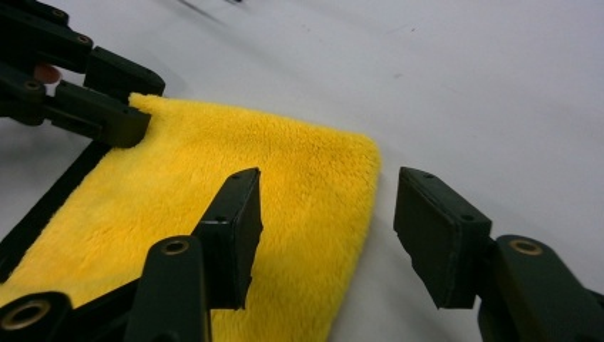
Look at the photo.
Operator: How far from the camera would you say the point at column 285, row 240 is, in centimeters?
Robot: That's 10.9 centimeters.
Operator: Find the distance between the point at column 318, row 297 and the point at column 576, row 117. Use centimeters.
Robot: Roughly 14.8 centimeters.
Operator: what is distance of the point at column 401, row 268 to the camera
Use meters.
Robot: Its depth is about 0.123 meters.
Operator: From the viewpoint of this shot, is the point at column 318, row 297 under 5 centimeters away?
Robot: no
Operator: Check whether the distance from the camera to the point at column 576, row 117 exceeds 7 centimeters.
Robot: yes
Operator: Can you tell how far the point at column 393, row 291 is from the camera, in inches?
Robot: The depth is 4.7 inches.
